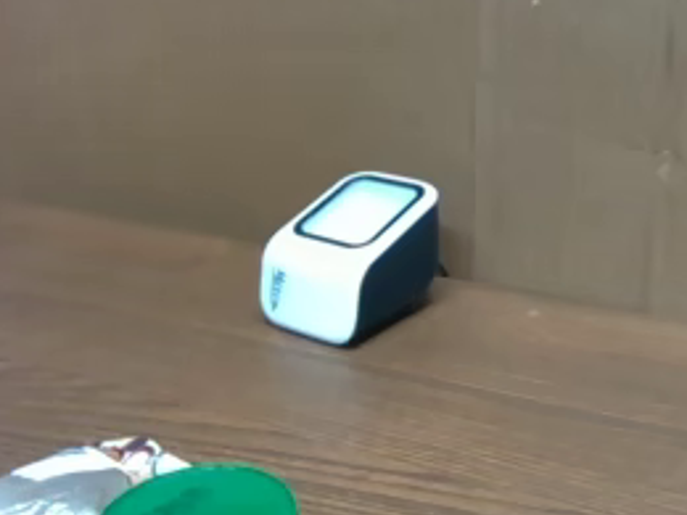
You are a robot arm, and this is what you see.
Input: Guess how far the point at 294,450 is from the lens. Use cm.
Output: 47.6 centimetres
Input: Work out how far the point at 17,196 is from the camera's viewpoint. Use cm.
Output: 104.5 centimetres
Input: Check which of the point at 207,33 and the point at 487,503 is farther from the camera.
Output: The point at 207,33
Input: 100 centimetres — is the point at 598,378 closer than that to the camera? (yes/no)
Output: Yes
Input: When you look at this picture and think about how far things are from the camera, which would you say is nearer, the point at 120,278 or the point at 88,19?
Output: The point at 120,278
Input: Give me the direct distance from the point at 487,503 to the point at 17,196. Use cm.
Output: 78.2 centimetres
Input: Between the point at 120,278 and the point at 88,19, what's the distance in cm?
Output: 28.5 centimetres
